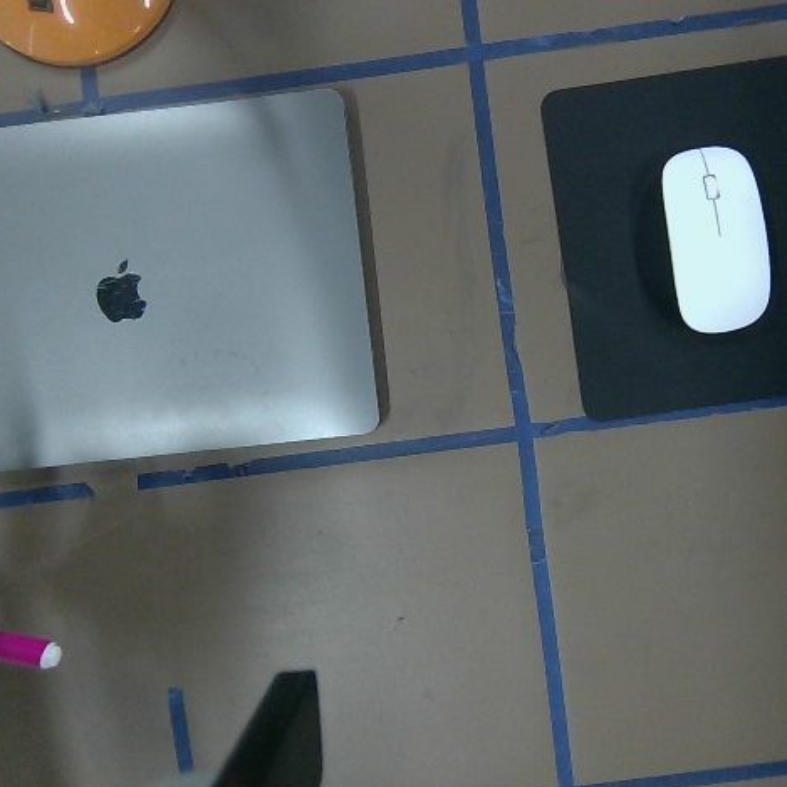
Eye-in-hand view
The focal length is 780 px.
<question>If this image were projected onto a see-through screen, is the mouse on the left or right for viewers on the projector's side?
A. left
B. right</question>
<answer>B.</answer>
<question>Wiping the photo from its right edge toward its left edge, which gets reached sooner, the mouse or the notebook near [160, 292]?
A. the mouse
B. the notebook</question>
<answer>A.</answer>
